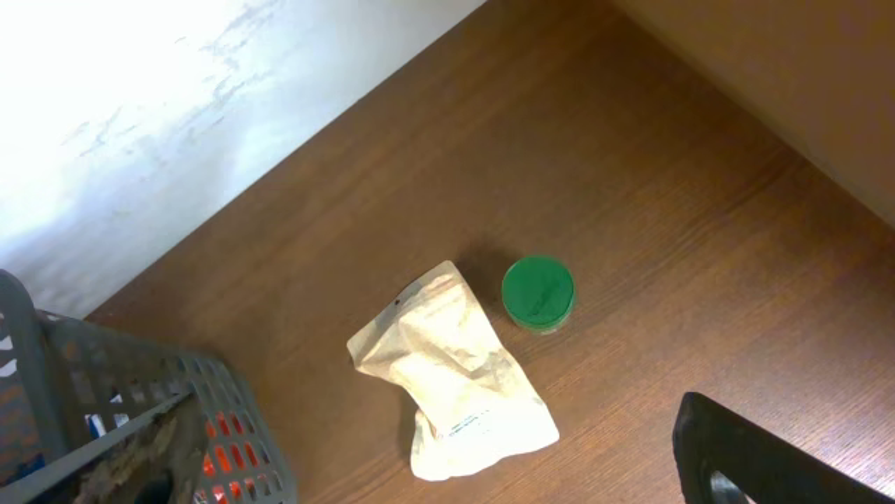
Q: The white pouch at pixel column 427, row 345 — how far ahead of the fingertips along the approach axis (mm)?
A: 316 mm
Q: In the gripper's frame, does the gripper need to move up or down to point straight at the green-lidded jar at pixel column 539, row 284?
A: down
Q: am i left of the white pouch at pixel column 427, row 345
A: no
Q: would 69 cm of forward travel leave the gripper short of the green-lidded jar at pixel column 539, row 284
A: no
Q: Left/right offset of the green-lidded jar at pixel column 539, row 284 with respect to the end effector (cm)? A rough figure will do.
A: right by 9 cm
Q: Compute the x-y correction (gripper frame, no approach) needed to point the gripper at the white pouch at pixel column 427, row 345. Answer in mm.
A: left by 19 mm; down by 213 mm
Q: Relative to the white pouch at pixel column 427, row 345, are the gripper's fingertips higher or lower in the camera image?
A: lower
